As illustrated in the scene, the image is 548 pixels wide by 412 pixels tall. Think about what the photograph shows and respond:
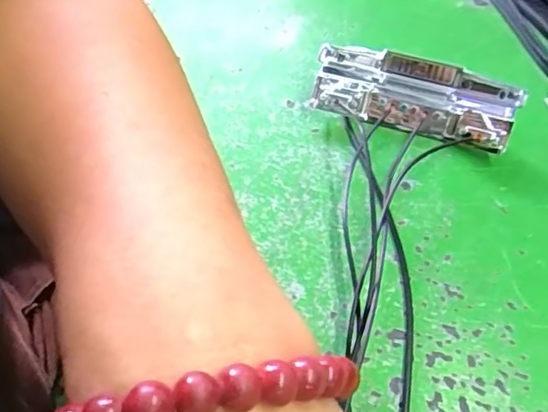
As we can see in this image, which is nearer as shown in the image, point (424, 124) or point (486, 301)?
point (486, 301)

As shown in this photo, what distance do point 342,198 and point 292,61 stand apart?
0.10m

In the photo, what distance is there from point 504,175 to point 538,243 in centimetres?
3.9

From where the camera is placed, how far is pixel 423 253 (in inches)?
9.42

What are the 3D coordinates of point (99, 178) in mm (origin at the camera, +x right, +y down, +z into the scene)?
(-41, -7, 132)

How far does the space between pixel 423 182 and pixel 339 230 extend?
0.05 metres

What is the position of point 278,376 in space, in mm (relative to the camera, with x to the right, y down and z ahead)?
(1, 30, 99)

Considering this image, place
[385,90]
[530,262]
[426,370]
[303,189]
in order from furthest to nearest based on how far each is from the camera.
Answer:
[385,90], [303,189], [530,262], [426,370]

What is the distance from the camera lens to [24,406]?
266mm

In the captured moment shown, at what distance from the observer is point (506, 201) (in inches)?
10.07

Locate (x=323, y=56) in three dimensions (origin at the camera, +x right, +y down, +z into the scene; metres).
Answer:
(0.025, -0.076, 0.284)

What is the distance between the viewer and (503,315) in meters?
0.22

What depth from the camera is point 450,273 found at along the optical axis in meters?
0.23

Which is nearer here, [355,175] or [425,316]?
[425,316]

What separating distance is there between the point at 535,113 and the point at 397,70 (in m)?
0.08

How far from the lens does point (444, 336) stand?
0.21 m

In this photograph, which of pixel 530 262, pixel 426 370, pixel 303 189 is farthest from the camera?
pixel 303 189

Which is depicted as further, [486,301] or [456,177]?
[456,177]

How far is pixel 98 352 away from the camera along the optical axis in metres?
0.10

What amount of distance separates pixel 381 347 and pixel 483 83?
0.14 meters

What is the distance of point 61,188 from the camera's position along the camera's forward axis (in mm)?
133

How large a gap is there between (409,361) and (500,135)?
11.9 centimetres

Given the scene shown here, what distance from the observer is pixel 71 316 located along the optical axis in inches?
4.24
